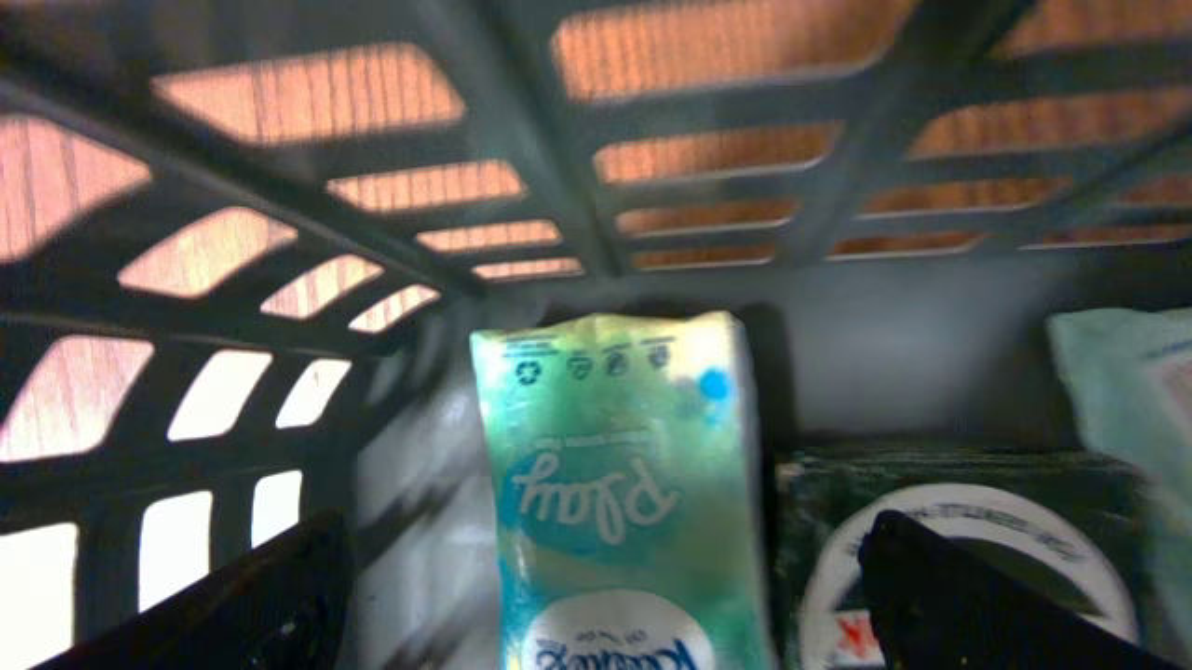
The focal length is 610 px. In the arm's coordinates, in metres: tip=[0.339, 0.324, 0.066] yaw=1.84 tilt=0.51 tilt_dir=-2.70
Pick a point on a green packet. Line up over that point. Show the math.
Green packet: at (615, 391)
Where the gripper would land: (602, 527)
Offset right in the image ≈ 0.002 m
Offset up in the image ≈ 0.024 m
Image right, in the arm's axes = (cos(yaw), sin(yaw)) = (cos(1.84), sin(1.84)) = (-0.266, 0.964)
Image up, in the arm's axes = (-sin(yaw), cos(yaw)) = (-0.964, -0.266)
Move = offset right × image right + offset up × image up = 0.002 × (-0.266, 0.964) + 0.024 × (-0.964, -0.266) = (-0.024, -0.004) m
New position = tip + move = (0.339, 0.324) + (-0.024, -0.004) = (0.315, 0.320) m
Length of the move = √((-0.024)² + (-0.004)²) = 0.024 m
Lined up before moving (within 0.02 m)? 0.024 ≥ 0.02, so no
